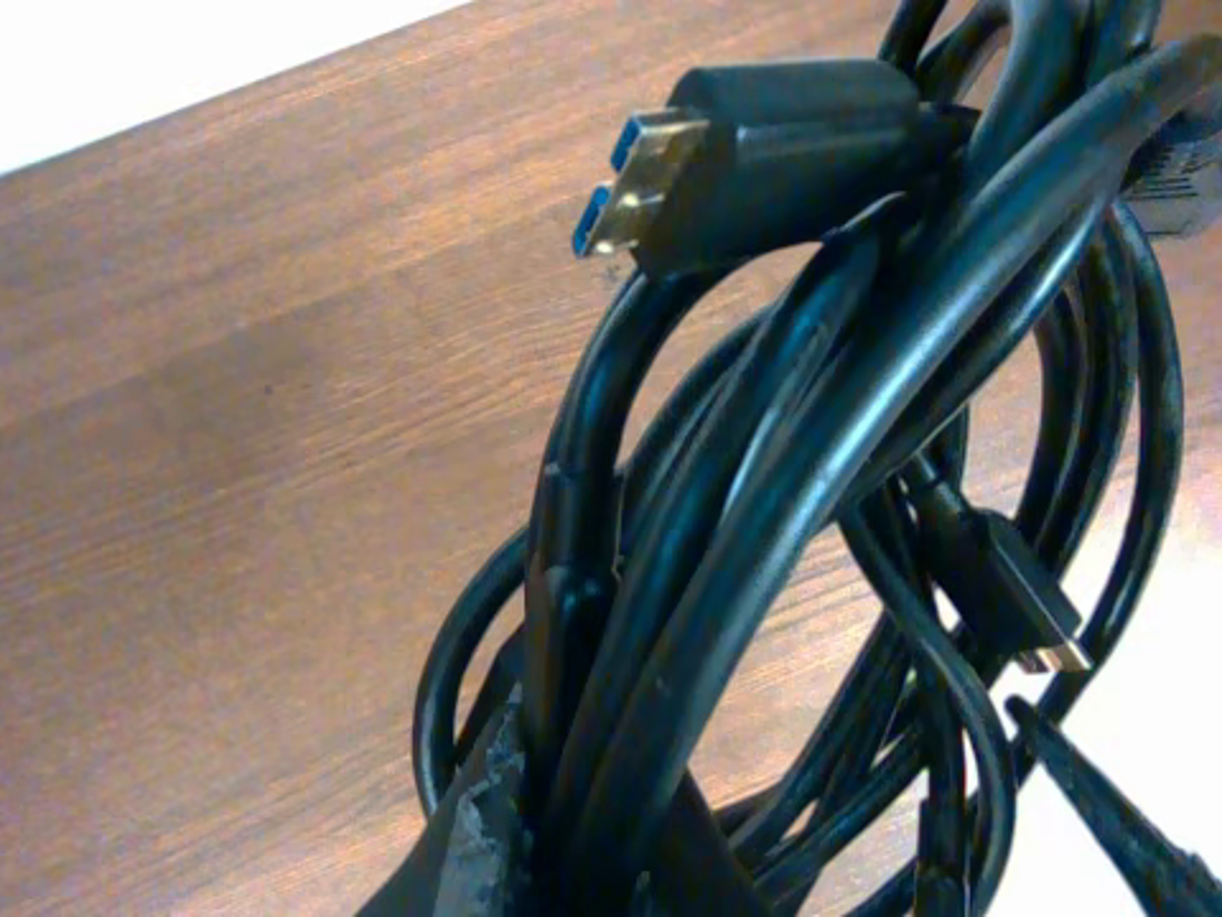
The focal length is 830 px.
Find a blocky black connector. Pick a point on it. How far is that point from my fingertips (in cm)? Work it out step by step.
Where the fingertips would meet: at (584, 752), depth ≈ 9.5 cm
Blocky black connector: at (780, 143), depth ≈ 7.1 cm
Ahead = object depth − fingertip depth = 7.1 − 9.5 = -2.4 cm
Right of the fingertips ≈ 1.7 cm
Down from the fingertips ≈ -6.1 cm
Distance = √(ahead² + right² + down²) = √((-2.4)² + 1.7² + (-6.1)²) = 6.8 cm
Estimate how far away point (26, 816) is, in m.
0.427
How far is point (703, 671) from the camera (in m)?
0.070
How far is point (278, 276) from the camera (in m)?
0.480
